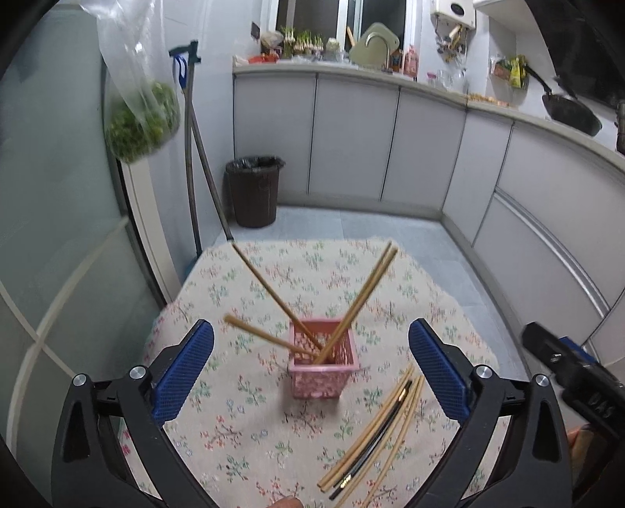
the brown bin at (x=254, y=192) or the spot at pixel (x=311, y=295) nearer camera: The spot at pixel (x=311, y=295)
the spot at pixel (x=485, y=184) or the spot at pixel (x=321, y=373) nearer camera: The spot at pixel (x=321, y=373)
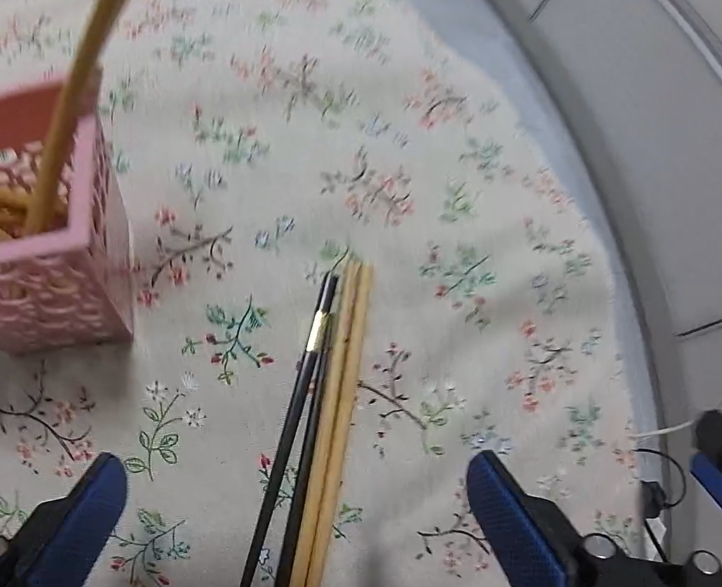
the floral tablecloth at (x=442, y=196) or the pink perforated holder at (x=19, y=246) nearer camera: The pink perforated holder
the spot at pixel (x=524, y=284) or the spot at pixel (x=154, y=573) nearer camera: The spot at pixel (x=154, y=573)
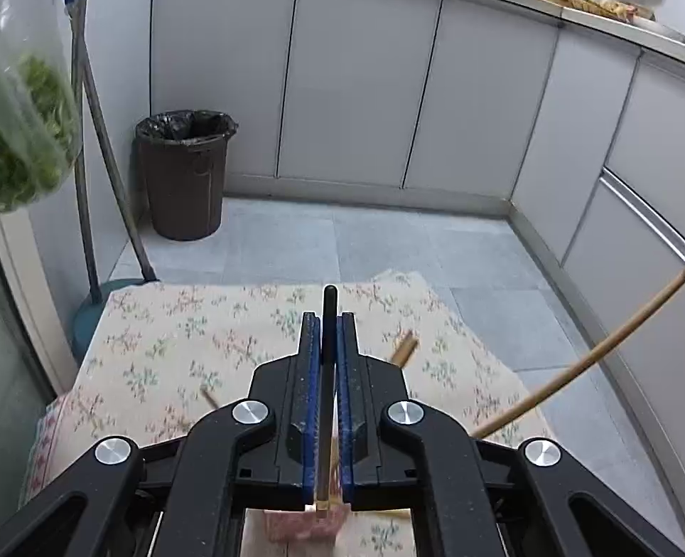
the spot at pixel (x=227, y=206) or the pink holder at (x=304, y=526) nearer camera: The pink holder at (x=304, y=526)
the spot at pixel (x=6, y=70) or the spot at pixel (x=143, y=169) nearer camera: The spot at pixel (x=6, y=70)
